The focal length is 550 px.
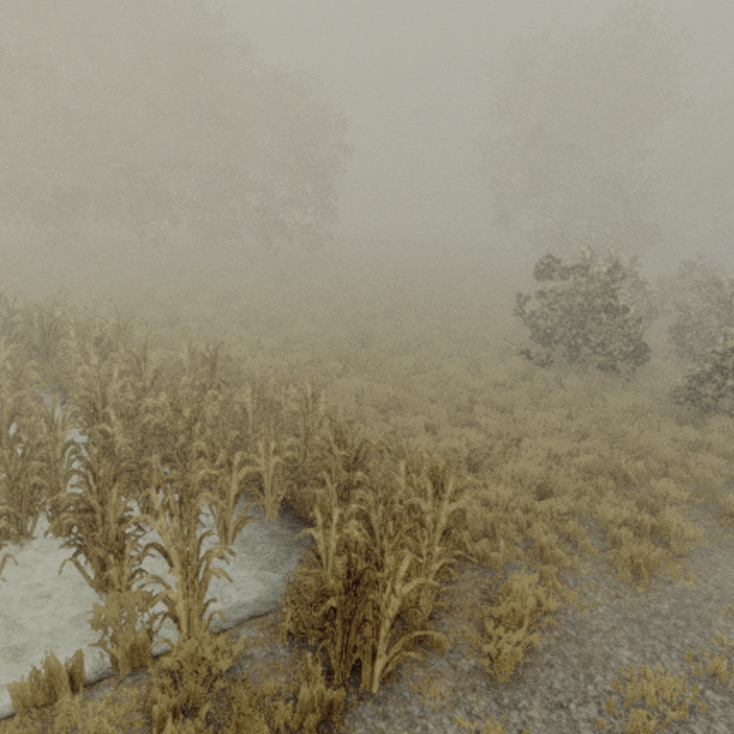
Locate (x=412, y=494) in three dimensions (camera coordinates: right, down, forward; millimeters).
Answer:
(572, 1689, 7779)

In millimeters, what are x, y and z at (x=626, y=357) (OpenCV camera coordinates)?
(7556, -394, 17005)

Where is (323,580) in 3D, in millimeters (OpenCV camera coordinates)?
(-535, 2376, 6485)

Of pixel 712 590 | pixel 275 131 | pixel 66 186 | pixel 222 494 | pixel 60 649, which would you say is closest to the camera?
pixel 60 649

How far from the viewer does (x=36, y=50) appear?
24820 millimetres

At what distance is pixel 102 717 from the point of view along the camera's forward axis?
493cm

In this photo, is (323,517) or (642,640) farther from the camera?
(642,640)

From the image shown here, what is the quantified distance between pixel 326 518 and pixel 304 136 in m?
29.3

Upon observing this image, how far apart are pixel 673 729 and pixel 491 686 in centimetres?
168

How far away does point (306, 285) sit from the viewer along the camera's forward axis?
82.5 feet

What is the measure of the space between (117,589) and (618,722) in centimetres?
530

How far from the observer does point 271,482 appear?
26.5 feet

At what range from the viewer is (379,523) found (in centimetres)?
711

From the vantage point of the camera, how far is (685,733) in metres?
5.89

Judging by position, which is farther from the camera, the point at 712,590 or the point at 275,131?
the point at 275,131

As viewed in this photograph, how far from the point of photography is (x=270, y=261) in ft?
105

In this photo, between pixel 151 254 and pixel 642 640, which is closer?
pixel 642 640

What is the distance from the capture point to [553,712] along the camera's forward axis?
5.85 m

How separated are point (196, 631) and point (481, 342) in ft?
53.7

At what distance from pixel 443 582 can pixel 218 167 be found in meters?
26.8

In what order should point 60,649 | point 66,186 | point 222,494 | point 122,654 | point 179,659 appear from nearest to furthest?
point 179,659, point 122,654, point 60,649, point 222,494, point 66,186
